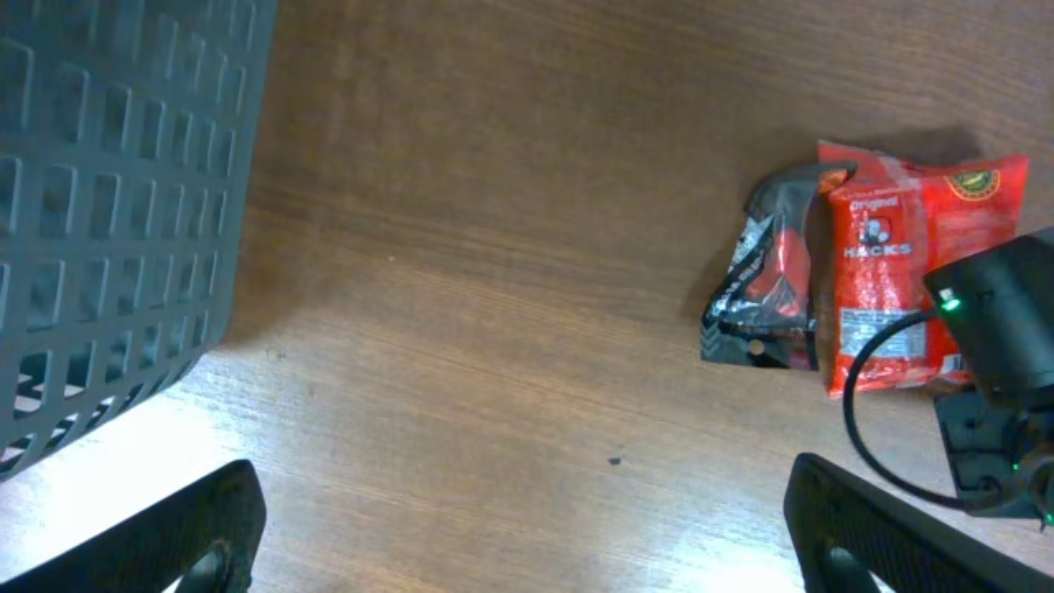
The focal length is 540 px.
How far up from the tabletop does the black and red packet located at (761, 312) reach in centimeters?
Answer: 3.5
